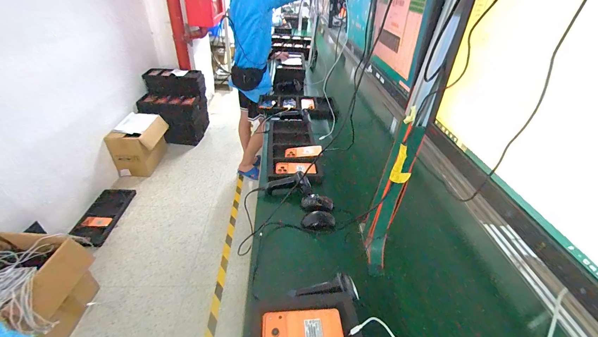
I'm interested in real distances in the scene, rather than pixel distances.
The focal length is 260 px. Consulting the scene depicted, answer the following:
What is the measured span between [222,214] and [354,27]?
133.3 cm

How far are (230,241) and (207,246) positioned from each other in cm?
13.3

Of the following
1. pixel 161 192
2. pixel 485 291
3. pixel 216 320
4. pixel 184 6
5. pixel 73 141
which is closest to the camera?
pixel 485 291

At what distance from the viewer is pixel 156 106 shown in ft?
6.58

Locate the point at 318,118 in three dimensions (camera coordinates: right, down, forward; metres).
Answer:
(0.106, -0.267, 1.382)

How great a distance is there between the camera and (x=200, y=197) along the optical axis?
6.067 ft

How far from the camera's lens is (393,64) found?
650 millimetres

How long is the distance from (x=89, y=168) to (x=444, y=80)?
77.46 inches

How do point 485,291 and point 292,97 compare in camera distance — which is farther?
point 292,97

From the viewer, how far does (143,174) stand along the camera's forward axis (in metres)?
1.91

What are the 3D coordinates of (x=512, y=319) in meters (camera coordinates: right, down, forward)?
(0.441, 0.311, 0.534)

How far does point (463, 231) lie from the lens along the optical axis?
65.4 cm

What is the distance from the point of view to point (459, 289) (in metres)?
0.62

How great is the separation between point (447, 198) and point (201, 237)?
54.22 inches

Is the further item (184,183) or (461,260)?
(184,183)

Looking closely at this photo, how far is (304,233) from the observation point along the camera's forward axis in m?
0.80

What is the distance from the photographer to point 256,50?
155.3cm

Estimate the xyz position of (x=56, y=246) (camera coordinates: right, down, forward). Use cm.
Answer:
(-101.0, 32.6, 107.8)

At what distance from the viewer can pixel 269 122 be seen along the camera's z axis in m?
1.33

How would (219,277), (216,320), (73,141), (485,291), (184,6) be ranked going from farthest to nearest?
1. (184,6)
2. (73,141)
3. (219,277)
4. (216,320)
5. (485,291)

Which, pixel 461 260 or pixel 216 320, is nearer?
pixel 461 260

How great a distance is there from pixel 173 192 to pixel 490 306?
182.4 cm

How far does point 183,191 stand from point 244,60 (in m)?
1.01
